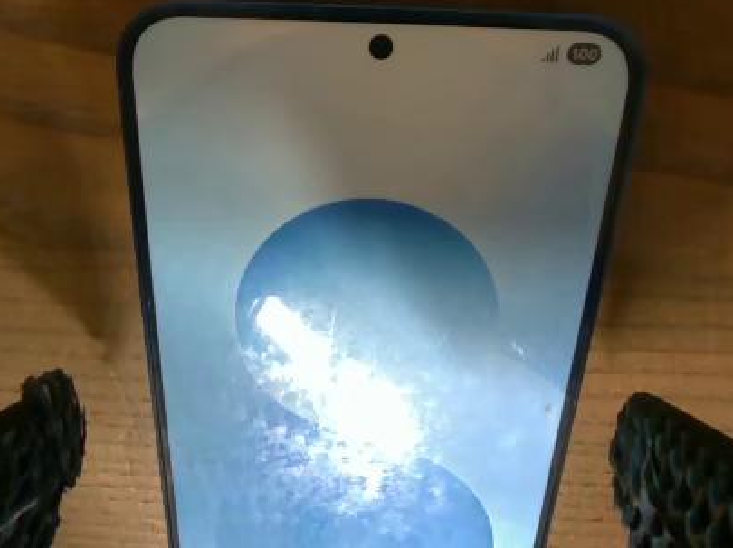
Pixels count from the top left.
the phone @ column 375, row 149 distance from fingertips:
4.6 centimeters
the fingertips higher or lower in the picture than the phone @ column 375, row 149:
lower
